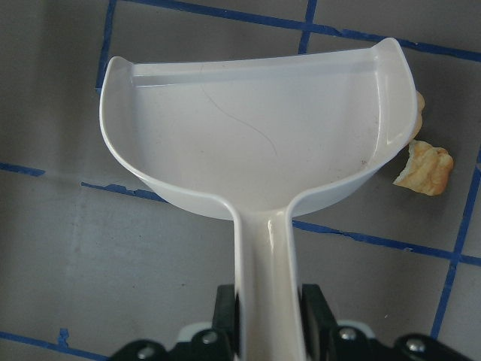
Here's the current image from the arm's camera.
> Would a 0.07 metres slot accommodate the tan pastry chunk @ 425,174 widthwise?
yes
> Which lies at a shorter distance from the camera: the dustpan @ 256,143 or the tan pastry chunk @ 425,174?
the dustpan
> Estimate the real-world distance between the tan pastry chunk @ 425,174 and the dustpan @ 256,143. I need it in metres.
0.281 metres
